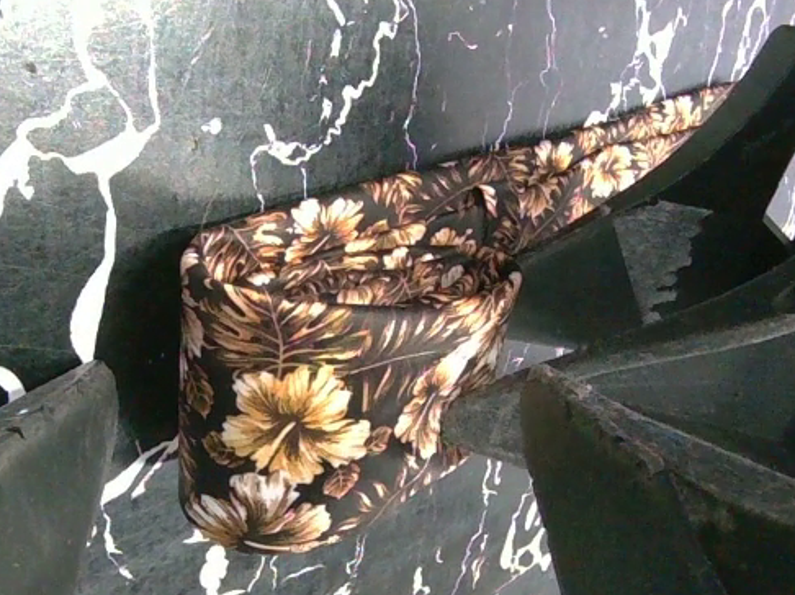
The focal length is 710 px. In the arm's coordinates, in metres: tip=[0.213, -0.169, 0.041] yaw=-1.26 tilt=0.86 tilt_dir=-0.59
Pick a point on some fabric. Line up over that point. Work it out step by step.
Fabric: at (311, 473)
Spot straight below the gripper: (314, 376)
Offset right in the image ≈ -0.007 m
Offset up in the image ≈ -0.018 m
Image right, in the arm's axes = (cos(yaw), sin(yaw)) = (cos(-1.26), sin(-1.26)) = (0.306, -0.952)
Image up, in the arm's axes = (-sin(yaw), cos(yaw)) = (0.952, 0.306)
Move = offset right × image right + offset up × image up = -0.007 × (0.306, -0.952) + (-0.018) × (0.952, 0.306) = (-0.019, 0.001) m
Goal = tip + move = (0.213, -0.169) + (-0.019, 0.001) = (0.194, -0.168) m
Distance to move = √((-0.019)² + 0.001²) = 0.019 m
Already lined up (within 0.02 m)? 0.019 < 0.02, so yes
